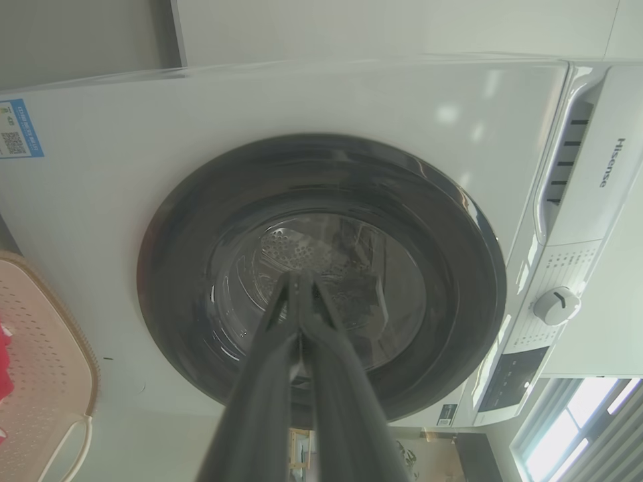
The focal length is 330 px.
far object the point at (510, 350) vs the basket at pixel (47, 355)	point at (510, 350)
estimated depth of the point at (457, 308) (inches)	16.7
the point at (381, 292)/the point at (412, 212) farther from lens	point at (381, 292)
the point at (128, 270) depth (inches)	18.0
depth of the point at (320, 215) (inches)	17.1
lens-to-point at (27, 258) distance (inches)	18.2
